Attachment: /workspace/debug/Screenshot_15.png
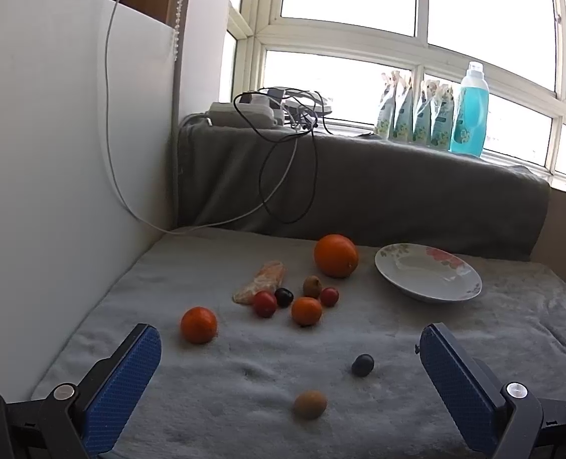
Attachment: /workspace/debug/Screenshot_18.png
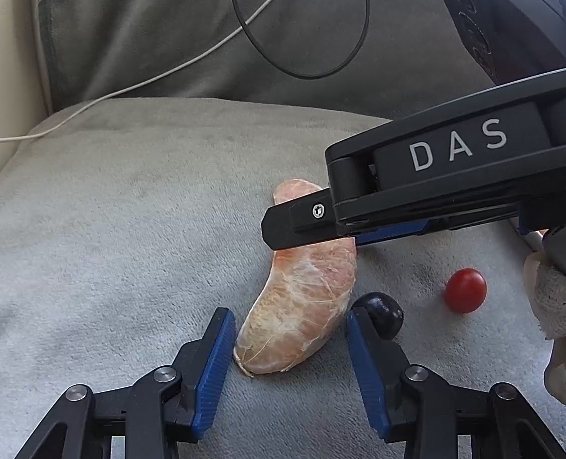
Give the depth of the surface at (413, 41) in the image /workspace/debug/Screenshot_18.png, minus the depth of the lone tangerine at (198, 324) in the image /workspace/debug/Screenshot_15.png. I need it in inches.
-2.6 in
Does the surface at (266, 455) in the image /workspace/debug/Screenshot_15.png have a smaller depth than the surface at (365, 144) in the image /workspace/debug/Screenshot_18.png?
no
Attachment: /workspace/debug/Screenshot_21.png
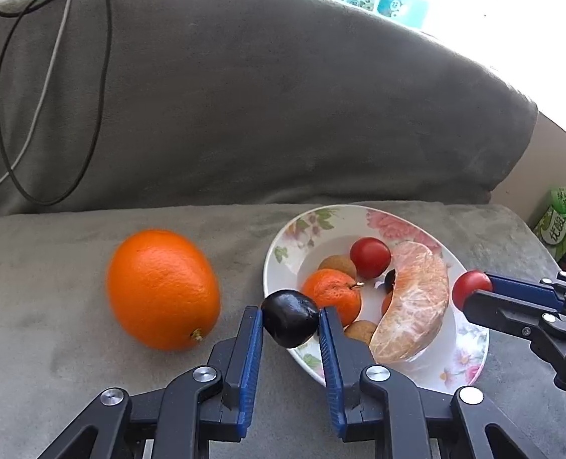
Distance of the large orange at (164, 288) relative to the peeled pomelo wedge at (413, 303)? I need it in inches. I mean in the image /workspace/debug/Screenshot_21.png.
5.4 in
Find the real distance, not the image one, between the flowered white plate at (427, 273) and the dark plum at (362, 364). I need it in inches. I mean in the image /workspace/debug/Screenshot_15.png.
10.6 in
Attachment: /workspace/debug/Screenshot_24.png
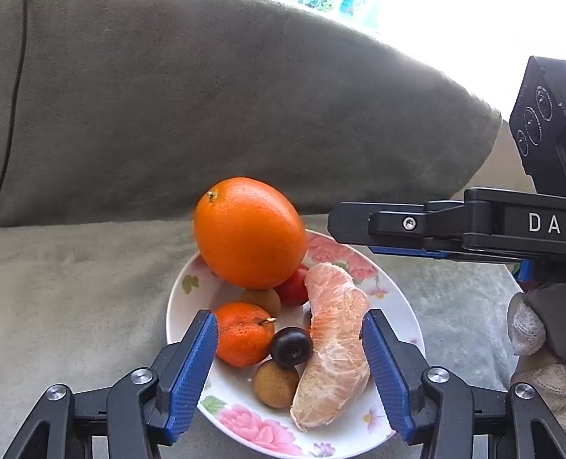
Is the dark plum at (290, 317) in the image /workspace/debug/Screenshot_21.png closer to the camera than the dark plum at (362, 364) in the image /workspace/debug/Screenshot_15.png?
yes
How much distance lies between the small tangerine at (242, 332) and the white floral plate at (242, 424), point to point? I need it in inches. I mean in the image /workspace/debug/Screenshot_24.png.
2.0 in
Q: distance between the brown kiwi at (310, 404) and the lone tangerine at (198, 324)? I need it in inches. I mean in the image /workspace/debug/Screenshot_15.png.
5.5 in
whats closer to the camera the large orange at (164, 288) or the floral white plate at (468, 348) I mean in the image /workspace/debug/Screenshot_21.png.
the large orange
